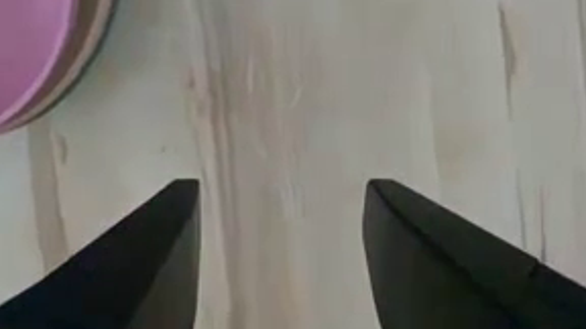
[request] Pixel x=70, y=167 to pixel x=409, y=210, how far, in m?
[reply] Straight line: 0.320 meters.
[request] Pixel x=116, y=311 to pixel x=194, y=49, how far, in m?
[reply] Straight line: 0.323 meters.
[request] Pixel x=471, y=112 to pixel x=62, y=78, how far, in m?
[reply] Straight line: 0.231 meters.
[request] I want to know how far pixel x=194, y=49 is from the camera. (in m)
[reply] I'd estimate 0.373 meters.
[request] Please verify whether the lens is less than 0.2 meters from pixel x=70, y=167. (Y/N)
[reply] N
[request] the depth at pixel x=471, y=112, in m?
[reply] The depth is 0.390 meters.
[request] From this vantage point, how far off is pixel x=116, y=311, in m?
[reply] Its depth is about 0.063 meters.
